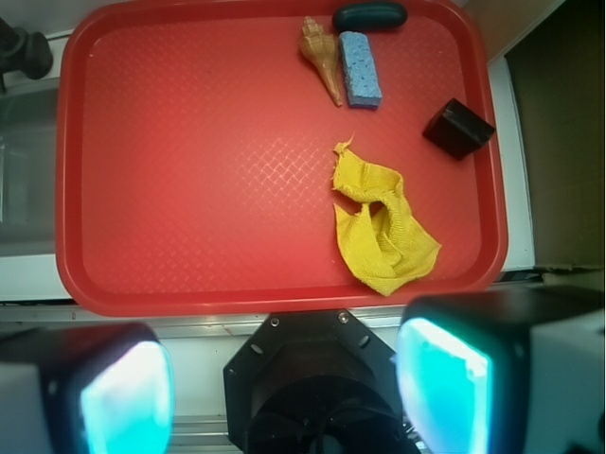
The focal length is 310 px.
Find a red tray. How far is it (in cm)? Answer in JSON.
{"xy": [189, 189], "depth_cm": 28.9}
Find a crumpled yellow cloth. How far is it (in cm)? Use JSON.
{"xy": [380, 221], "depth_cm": 26.6}
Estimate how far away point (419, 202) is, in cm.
29.4
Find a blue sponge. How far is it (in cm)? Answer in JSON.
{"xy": [359, 69], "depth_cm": 28.1}
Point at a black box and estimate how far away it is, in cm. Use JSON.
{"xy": [458, 129], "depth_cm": 26.2}
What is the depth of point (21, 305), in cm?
28.4
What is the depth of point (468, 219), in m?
0.295
